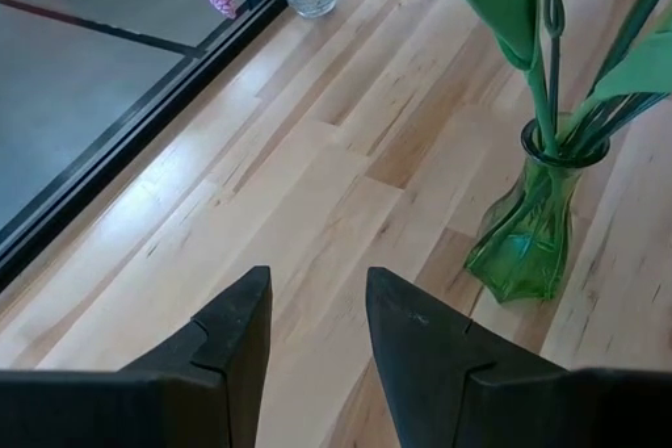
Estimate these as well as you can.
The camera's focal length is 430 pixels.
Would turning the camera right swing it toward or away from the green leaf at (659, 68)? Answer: Toward
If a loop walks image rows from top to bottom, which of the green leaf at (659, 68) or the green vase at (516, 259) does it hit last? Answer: The green vase
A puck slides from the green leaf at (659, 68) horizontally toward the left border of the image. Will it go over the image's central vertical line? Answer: Yes
